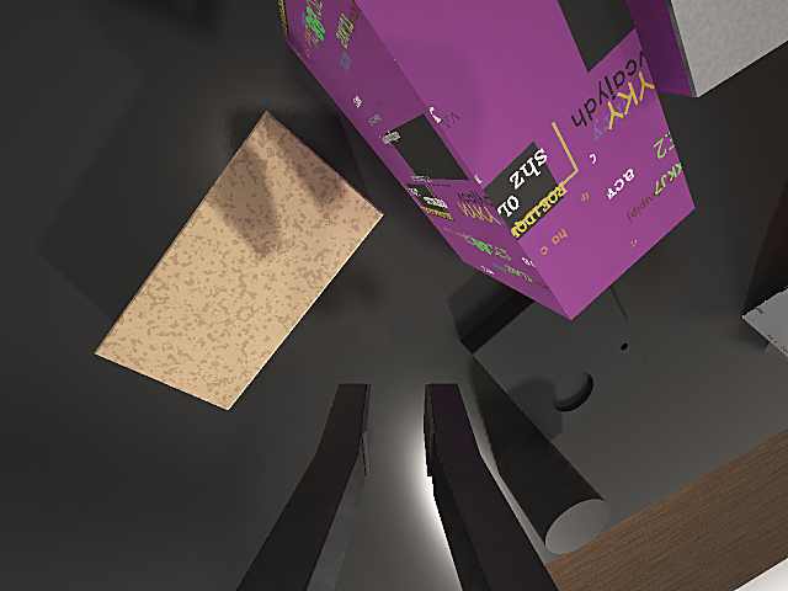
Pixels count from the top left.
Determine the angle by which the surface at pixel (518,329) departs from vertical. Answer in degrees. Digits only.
90
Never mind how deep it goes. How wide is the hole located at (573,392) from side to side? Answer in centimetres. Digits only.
3.0
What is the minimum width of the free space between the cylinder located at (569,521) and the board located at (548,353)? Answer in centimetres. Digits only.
0.7
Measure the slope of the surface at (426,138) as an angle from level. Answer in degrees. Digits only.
90
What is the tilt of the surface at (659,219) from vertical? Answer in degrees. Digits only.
90
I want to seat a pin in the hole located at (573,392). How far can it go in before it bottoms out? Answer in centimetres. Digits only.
0.4
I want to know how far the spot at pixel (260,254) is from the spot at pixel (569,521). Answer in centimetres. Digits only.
21.9
